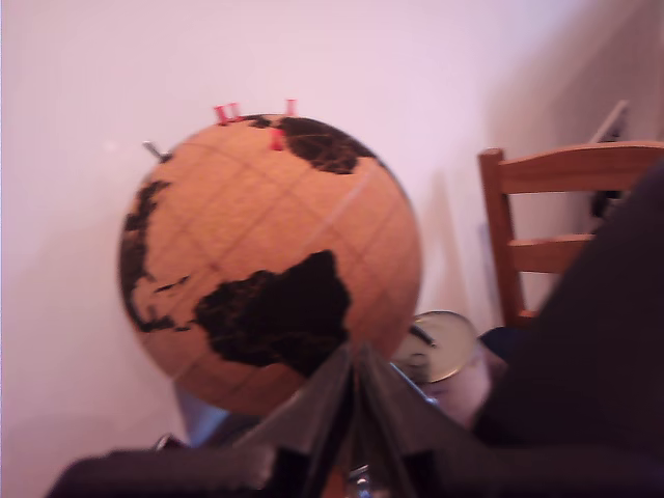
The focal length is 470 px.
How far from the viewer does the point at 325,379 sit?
10.6 centimetres

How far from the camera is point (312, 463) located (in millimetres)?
75

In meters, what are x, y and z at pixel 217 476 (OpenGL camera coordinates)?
(-0.014, -0.027, -0.055)

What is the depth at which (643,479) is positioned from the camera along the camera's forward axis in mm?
52

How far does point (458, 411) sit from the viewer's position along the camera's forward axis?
0.482 meters

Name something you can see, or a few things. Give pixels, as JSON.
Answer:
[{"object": "cork-coloured globe", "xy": [269, 260]}, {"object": "round metal tin", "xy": [442, 347]}]

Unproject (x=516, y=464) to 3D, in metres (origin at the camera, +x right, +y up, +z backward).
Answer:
(0.021, -0.025, -0.055)

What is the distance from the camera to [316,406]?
0.094 m

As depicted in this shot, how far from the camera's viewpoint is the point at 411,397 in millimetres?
96

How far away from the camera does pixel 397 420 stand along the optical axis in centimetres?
8.7

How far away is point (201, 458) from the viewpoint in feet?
0.188
